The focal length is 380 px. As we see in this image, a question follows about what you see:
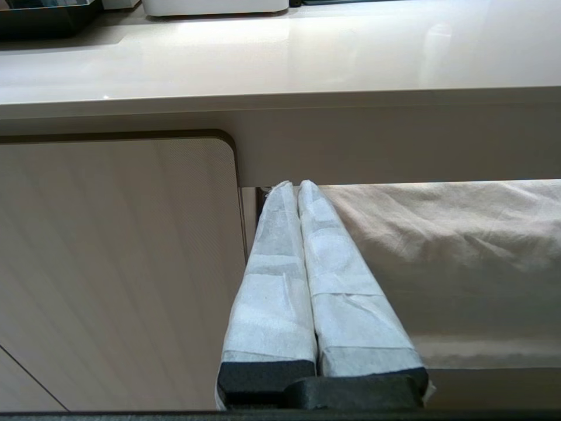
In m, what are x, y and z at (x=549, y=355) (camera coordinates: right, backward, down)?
(0.468, -0.675, 0.254)

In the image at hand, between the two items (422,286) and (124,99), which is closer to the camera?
(124,99)

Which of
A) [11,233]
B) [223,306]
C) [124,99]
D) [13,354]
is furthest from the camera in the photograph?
[13,354]

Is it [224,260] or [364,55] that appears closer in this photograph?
[364,55]

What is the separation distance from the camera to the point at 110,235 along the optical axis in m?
0.42

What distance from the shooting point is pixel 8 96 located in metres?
0.33

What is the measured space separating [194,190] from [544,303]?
64.3 cm

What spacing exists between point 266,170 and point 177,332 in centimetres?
32.2

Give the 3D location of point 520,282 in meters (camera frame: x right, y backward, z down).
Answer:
(0.409, -0.659, 0.123)

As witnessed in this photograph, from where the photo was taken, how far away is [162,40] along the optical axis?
1.400ft

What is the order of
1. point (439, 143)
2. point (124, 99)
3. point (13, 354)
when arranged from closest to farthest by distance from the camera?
point (124, 99)
point (439, 143)
point (13, 354)

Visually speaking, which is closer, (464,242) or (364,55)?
(364,55)

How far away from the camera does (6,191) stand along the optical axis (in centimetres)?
37.4

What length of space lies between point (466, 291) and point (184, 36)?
0.60 metres

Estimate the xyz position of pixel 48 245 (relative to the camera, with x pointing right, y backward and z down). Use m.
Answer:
(-0.270, -0.429, 0.040)

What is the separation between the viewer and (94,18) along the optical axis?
489 millimetres

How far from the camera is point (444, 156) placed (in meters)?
0.37

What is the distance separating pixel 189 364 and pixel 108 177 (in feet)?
1.31

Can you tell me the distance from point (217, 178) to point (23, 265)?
0.949 feet

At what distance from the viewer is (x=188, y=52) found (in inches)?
15.62

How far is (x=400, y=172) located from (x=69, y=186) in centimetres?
33.4

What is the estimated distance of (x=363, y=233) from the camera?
64.3cm

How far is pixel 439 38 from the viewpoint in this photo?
41.2 cm
